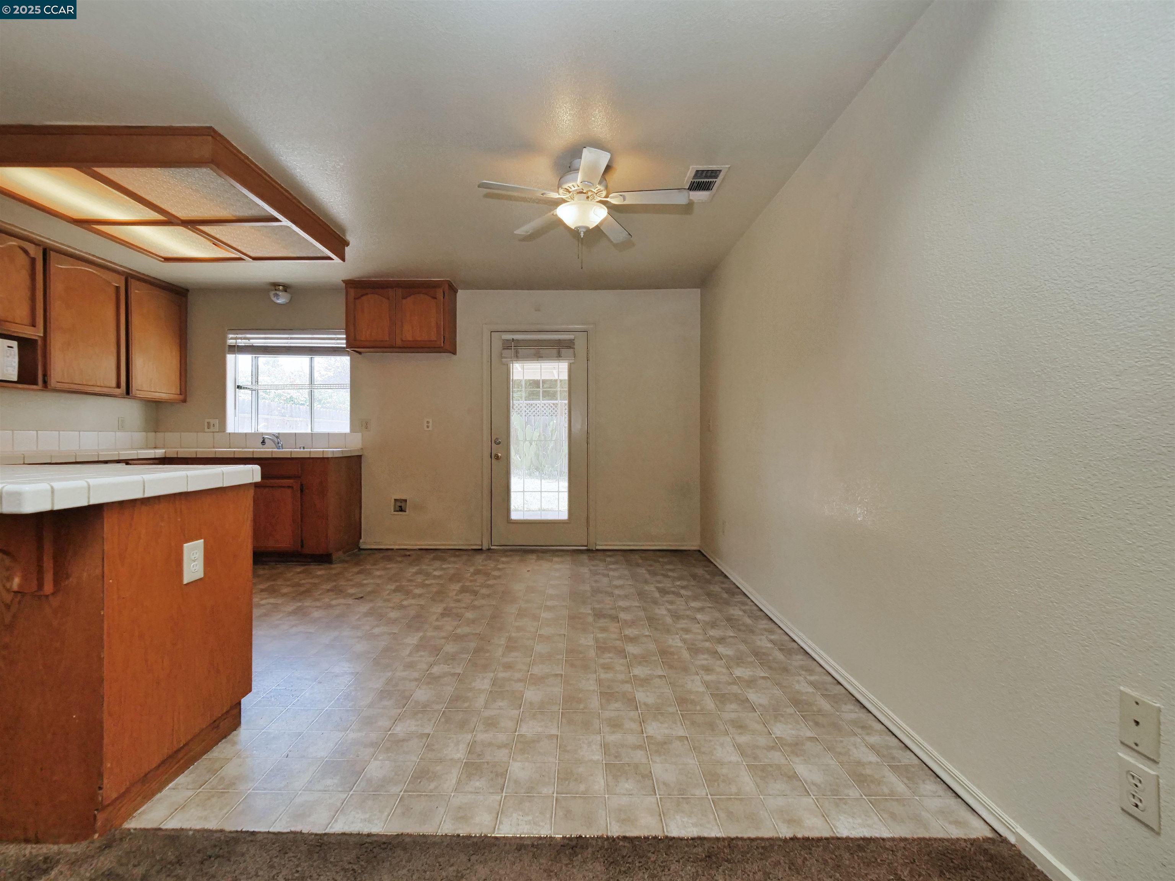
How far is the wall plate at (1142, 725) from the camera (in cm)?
95.3
